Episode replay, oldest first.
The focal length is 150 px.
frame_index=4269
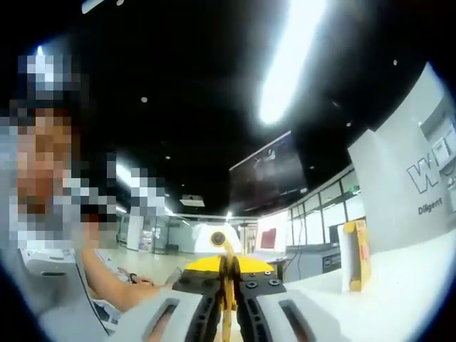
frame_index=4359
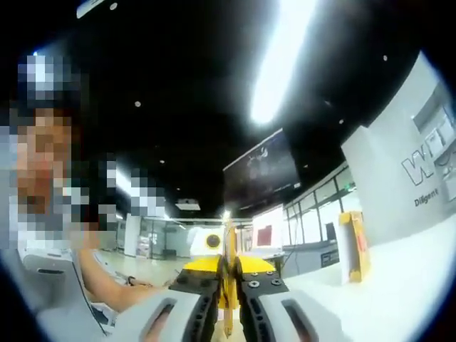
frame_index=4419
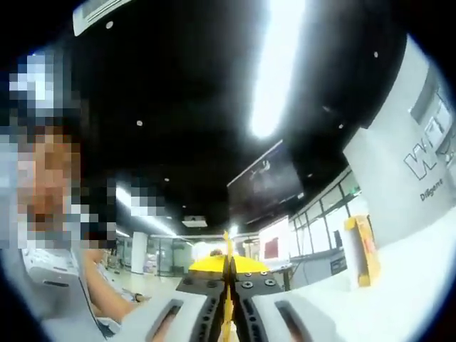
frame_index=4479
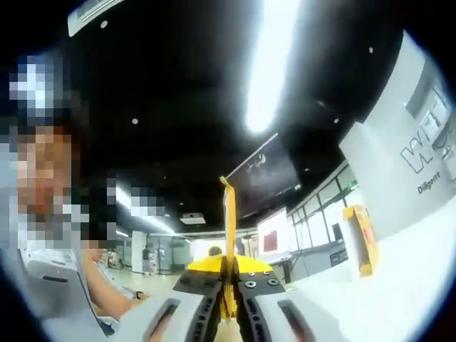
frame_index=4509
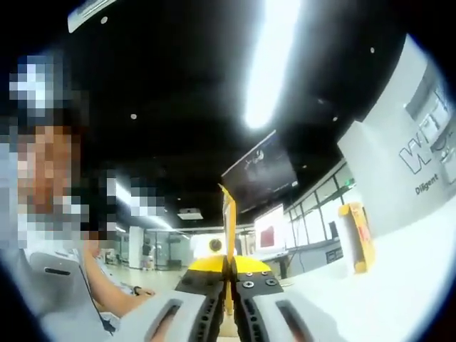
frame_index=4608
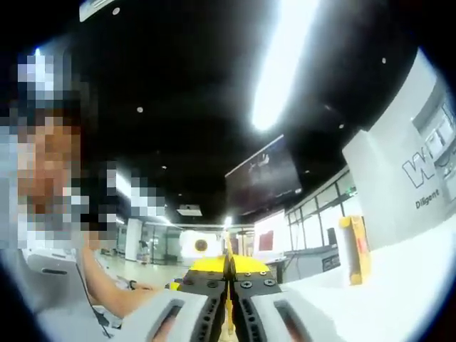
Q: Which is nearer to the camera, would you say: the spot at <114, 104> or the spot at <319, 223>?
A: The spot at <114, 104> sits closer.
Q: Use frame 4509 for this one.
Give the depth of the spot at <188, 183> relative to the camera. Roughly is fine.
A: The spot at <188, 183> sits about 3.5 m away.
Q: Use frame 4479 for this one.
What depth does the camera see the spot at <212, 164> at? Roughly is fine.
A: Looks like 2.9 m.
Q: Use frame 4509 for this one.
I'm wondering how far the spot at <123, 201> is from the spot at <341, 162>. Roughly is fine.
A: Best guess: 6.5 m.
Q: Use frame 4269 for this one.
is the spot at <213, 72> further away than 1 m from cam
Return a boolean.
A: true
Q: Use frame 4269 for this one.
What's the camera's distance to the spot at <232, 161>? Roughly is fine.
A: It's about 3.1 m away.
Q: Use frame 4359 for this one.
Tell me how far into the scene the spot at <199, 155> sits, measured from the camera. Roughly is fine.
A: I'd say 3.0 m.
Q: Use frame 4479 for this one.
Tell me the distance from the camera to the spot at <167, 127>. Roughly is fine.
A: It's about 2.1 m away.
